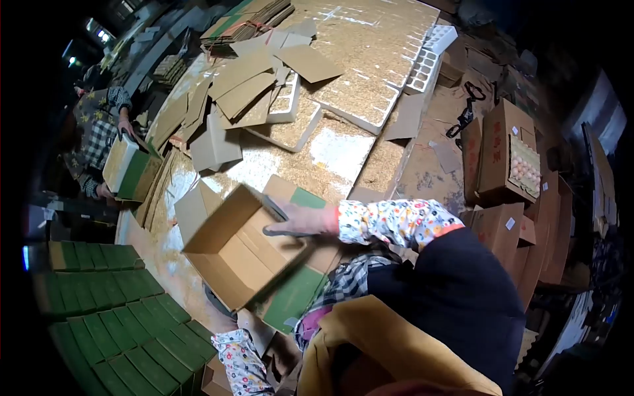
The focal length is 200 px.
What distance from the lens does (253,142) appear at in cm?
68.2

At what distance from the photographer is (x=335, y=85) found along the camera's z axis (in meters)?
0.628

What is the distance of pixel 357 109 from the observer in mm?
609

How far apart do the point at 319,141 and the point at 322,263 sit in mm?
401

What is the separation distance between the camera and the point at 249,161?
0.688 meters

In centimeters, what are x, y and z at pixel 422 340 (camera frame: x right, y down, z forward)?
(7.6, 11.7, 12.8)

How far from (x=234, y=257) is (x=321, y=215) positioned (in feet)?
1.126

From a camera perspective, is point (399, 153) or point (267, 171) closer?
point (267, 171)

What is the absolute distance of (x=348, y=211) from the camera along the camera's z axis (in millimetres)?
350

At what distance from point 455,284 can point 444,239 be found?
0.079 metres

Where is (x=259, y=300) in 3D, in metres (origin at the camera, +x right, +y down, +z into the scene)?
(-0.218, 0.299, 0.532)

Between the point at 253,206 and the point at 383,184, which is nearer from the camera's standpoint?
the point at 253,206

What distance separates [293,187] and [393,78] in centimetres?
53.0

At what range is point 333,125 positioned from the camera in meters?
0.673

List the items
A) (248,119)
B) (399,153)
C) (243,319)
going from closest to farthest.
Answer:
(248,119), (243,319), (399,153)

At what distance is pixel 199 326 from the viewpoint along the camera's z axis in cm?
59.7

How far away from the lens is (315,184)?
2.139 ft

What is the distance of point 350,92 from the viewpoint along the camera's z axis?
61.7 cm

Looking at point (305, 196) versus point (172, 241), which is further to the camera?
point (172, 241)

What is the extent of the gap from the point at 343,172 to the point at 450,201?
1.103 meters

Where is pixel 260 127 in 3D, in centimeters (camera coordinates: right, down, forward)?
(-24.2, -24.9, 62.4)

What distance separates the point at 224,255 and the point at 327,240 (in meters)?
0.316

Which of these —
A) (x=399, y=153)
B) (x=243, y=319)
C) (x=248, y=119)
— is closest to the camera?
(x=248, y=119)
